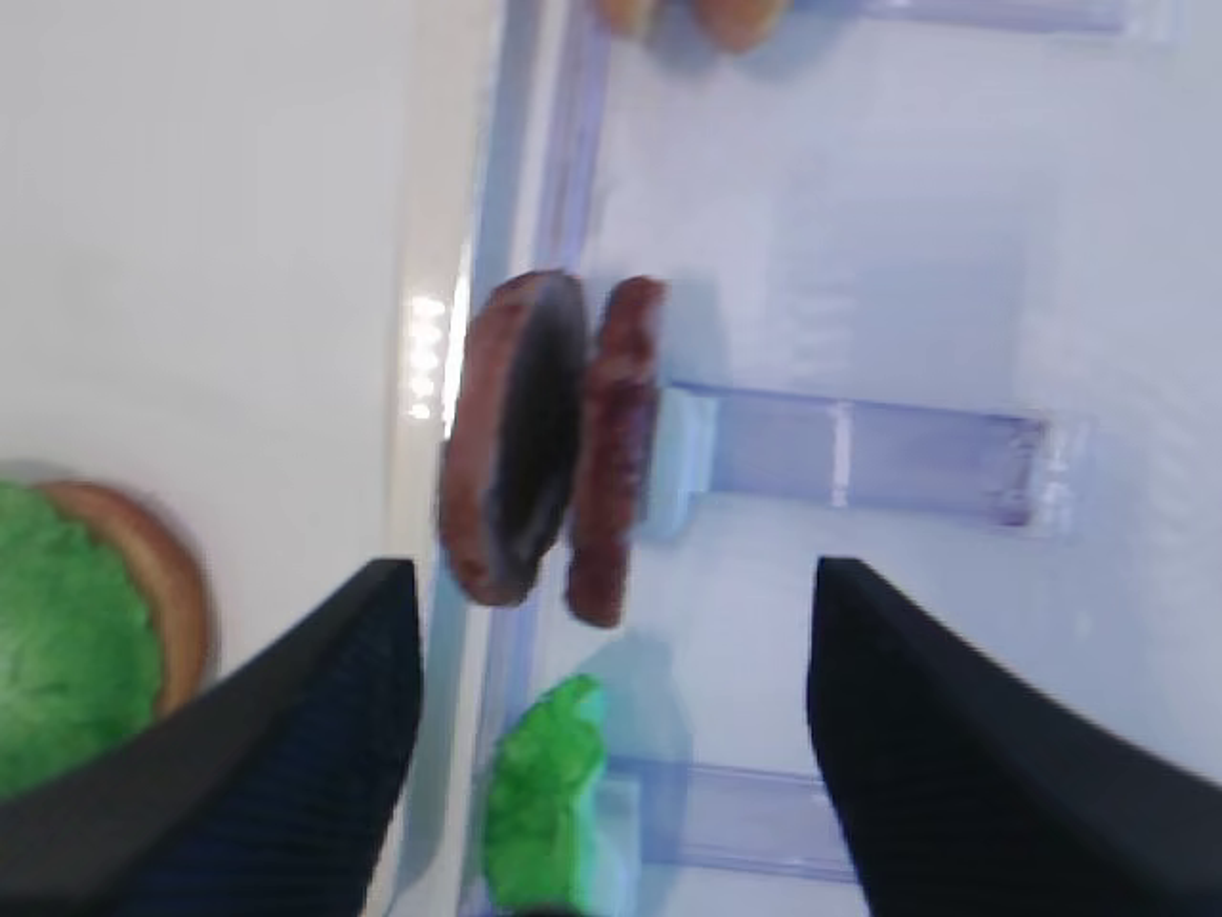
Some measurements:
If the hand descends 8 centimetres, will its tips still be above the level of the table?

Yes

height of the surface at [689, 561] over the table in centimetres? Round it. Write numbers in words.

Zero centimetres

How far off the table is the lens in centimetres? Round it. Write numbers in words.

Thirty centimetres

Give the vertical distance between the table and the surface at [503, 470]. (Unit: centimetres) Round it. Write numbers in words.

Nine centimetres

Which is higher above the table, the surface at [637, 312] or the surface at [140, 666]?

The surface at [637, 312]

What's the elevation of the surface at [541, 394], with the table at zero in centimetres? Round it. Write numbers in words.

Eight centimetres

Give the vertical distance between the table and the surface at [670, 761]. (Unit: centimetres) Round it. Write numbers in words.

Zero centimetres

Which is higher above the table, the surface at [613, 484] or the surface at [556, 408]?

The surface at [613, 484]

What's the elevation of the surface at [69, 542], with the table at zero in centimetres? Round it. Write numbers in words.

Two centimetres

